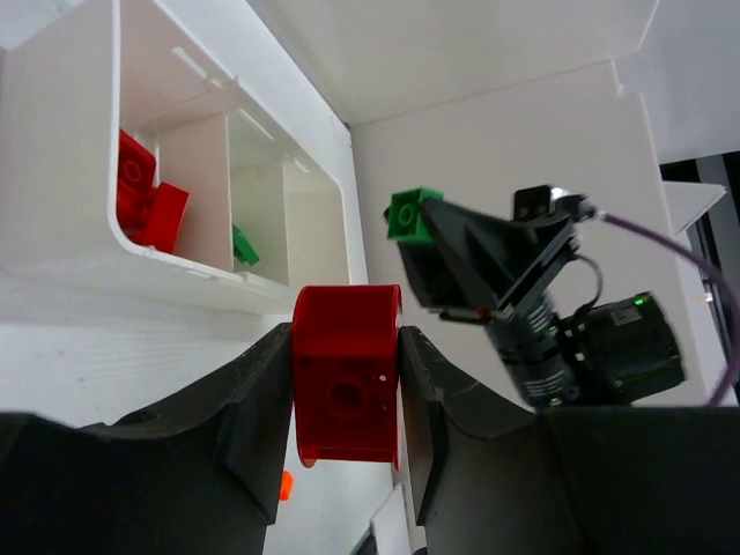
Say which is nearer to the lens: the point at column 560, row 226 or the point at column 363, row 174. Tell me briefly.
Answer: The point at column 560, row 226 is nearer.
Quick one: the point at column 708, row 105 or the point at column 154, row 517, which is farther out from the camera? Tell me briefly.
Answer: That's the point at column 708, row 105.
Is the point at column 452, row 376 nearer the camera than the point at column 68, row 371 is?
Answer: Yep
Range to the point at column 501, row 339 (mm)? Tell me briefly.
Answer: Depth: 340 mm.
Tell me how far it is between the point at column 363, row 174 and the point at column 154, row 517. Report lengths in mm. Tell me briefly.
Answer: I'd say 914 mm.
